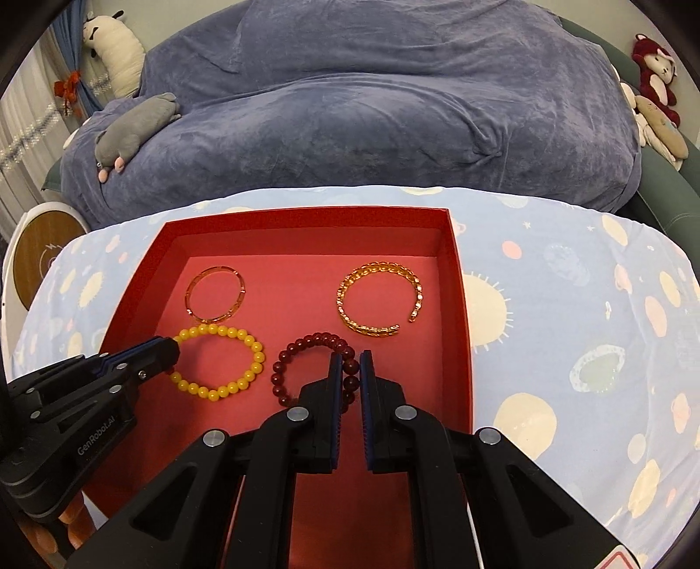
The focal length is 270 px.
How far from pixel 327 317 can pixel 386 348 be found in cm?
4.6

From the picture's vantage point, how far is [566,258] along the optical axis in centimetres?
18.9

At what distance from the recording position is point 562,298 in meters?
0.169

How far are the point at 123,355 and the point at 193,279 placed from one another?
0.113 meters

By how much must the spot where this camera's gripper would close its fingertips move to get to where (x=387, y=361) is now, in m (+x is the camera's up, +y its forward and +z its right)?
(-0.005, 0.034, 0.021)

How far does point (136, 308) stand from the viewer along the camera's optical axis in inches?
6.77

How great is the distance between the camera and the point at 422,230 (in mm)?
181

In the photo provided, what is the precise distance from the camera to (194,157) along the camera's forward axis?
23.97 inches

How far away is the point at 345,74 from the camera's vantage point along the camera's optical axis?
2.262 feet

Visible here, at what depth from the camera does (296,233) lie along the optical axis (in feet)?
0.652

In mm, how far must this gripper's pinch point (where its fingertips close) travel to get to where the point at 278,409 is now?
62

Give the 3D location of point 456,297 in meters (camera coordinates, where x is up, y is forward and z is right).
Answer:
(-0.002, 0.139, 0.056)

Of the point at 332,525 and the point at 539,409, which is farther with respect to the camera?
the point at 539,409

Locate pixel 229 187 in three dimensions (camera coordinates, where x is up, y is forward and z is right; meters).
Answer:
(0.304, 0.668, -0.345)

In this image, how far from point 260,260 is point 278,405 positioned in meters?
0.123

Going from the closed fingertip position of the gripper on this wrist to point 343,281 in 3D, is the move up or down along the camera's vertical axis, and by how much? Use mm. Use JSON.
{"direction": "up", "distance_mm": 46}

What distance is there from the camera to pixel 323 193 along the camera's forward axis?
0.872 ft

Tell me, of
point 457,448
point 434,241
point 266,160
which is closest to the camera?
point 457,448

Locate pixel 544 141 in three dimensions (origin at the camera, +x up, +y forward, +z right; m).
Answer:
(0.401, 0.487, 0.505)

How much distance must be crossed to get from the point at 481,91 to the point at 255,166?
27.40 inches

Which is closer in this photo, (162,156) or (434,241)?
(434,241)

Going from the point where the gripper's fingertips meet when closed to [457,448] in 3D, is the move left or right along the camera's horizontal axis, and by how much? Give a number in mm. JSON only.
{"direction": "right", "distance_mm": 30}

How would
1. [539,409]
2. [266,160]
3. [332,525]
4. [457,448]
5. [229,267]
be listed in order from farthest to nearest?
[266,160]
[229,267]
[539,409]
[332,525]
[457,448]

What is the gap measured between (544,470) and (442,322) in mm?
124

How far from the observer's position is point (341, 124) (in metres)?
0.555

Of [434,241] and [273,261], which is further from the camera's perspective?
[273,261]

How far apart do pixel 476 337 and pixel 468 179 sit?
60.6cm
